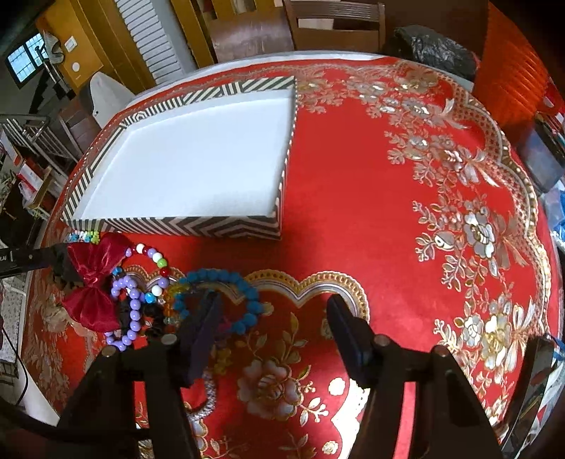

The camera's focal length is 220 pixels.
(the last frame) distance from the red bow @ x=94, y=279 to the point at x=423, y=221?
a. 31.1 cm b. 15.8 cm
a
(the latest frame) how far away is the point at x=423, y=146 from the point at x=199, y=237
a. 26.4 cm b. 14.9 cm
a
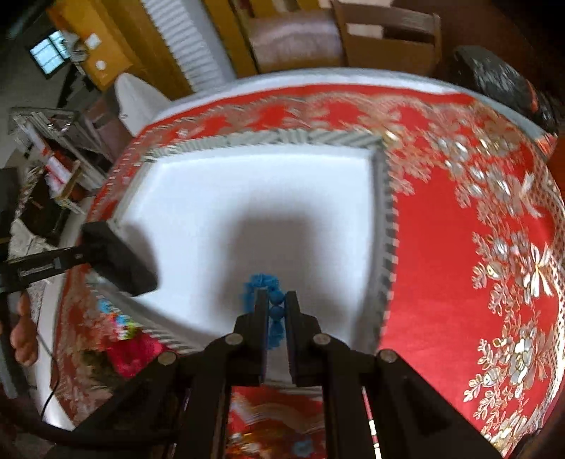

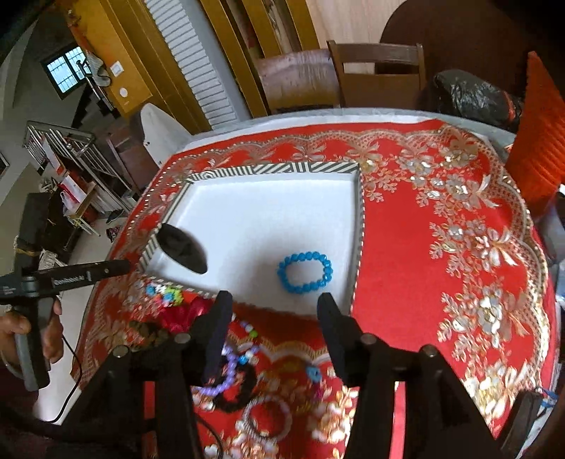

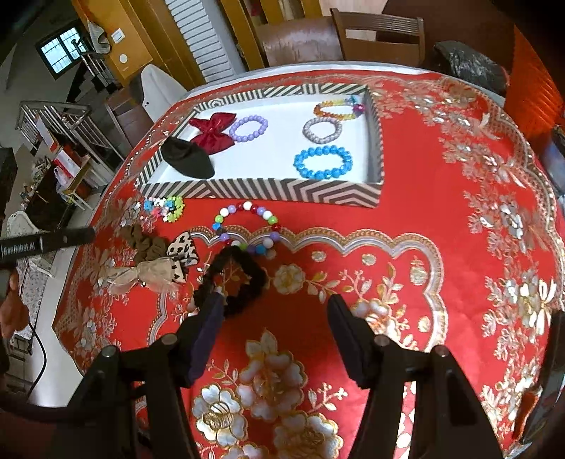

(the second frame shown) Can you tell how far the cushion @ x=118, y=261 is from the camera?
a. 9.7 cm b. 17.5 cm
b
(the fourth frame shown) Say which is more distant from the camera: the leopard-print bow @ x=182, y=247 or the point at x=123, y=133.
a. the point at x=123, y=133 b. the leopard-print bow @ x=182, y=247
a
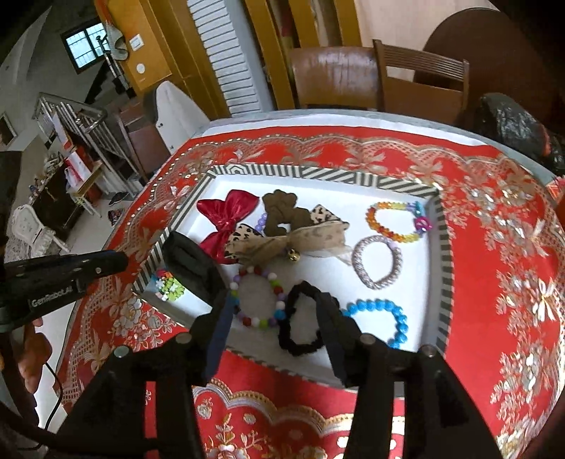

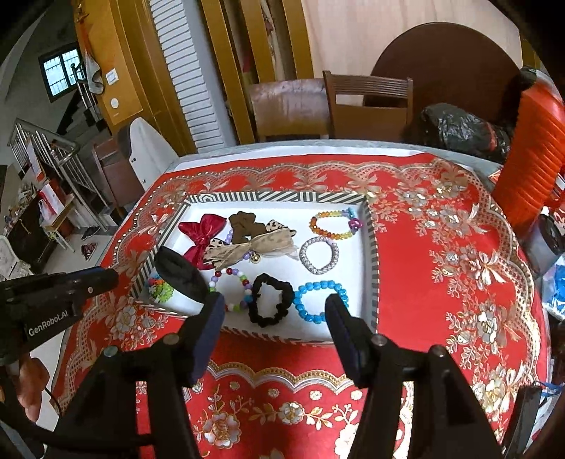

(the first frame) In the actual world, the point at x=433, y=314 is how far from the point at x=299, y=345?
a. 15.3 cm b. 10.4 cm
b
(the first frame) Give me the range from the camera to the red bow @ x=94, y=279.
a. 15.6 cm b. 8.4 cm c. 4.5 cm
a
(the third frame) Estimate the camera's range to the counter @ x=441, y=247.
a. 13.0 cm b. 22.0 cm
b
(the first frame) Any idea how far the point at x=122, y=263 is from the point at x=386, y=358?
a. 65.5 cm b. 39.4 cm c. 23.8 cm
c
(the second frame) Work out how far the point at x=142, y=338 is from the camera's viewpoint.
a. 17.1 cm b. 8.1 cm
a
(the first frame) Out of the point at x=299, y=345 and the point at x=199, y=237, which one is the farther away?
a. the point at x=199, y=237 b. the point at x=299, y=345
a
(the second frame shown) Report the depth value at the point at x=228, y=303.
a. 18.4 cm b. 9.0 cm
a
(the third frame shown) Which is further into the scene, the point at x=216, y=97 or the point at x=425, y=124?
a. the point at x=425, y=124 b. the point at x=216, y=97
b
